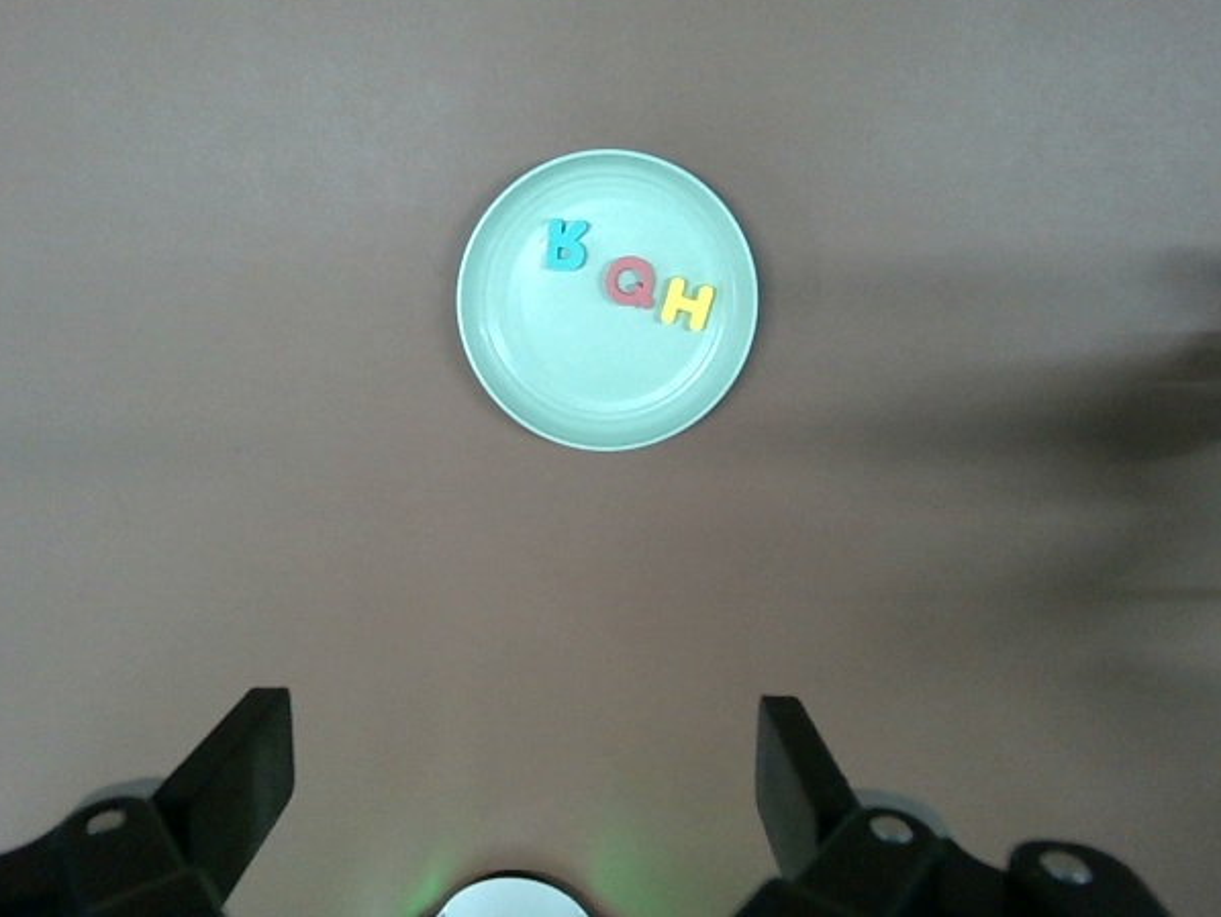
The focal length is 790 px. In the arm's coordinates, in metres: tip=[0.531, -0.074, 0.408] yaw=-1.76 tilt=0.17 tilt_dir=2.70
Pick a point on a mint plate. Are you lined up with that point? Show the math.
Mint plate: at (572, 378)
Going straight down, the gripper lands at: (585, 376)
Offset right in the image ~ -0.009 m
Offset up in the image ~ -0.002 m
Image right, in the arm's axes = (cos(yaw), sin(yaw)) = (cos(-1.76), sin(-1.76)) = (-0.188, -0.982)
Image up, in the arm's axes = (-sin(yaw), cos(yaw)) = (0.982, -0.188)
Move = offset right * image right + offset up * image up = -0.009 * (-0.188, -0.982) + (-0.002) * (0.982, -0.188) = (0.000, 0.009) m
Goal = tip + move = (0.531, -0.074) + (0.000, 0.009) = (0.531, -0.065) m
Distance to move = sqrt(0.000**2 + 0.009**2) = 0.009 m
Lined up (within 0.02 m)? 0.009 < 0.02, so yes
